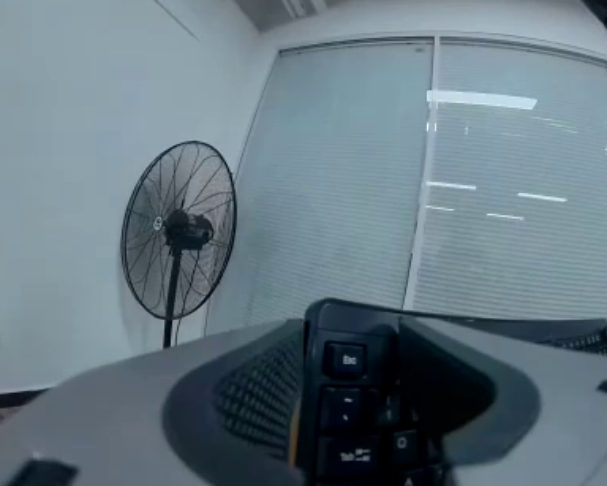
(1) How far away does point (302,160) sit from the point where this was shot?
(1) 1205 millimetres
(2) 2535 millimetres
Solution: (1)
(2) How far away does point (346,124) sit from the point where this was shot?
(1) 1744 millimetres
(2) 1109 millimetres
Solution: (2)
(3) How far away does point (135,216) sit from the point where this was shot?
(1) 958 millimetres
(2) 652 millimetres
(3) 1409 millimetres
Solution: (1)
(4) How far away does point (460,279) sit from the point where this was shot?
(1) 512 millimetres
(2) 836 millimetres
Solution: (2)
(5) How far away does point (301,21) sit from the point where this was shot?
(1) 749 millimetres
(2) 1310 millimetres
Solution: (2)
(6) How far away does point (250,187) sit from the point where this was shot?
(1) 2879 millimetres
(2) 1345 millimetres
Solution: (2)
